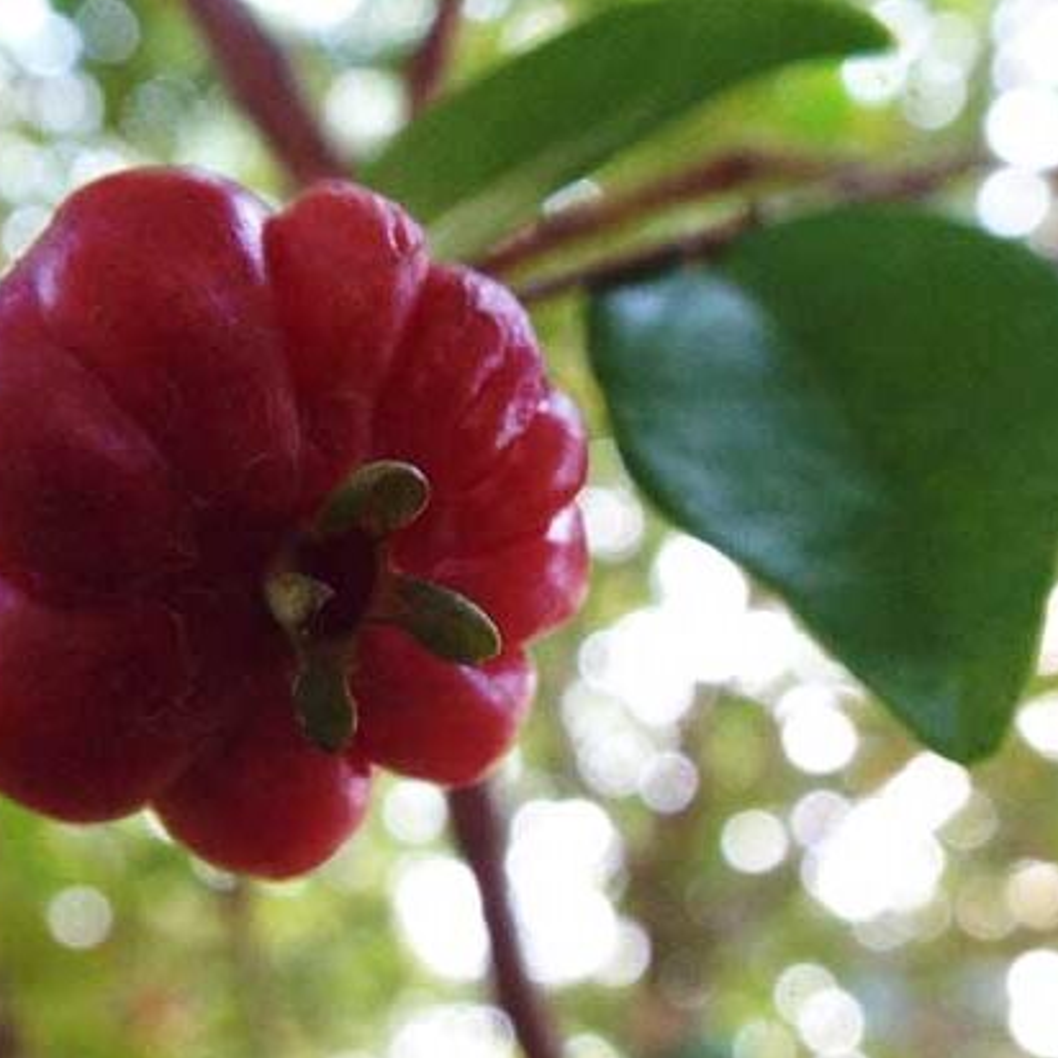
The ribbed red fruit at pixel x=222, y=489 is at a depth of 11.9 centimetres.
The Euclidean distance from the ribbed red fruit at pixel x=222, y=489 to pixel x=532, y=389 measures 1.2 centimetres.
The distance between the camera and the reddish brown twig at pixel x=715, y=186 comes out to 16.8 centimetres.
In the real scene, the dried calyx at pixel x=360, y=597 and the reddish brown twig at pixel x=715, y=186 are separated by 5.7 centimetres, point to point.
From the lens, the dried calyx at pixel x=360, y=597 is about 11.7 centimetres away.
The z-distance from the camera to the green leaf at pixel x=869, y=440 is 13.4 centimetres.
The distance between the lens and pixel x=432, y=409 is 12.1 centimetres.
